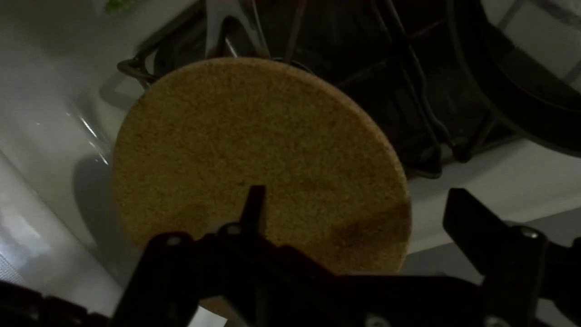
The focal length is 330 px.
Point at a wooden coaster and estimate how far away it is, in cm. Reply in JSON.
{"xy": [241, 123], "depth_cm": 17.4}
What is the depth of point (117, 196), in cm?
21.8
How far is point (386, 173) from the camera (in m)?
0.166
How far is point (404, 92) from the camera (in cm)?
26.5
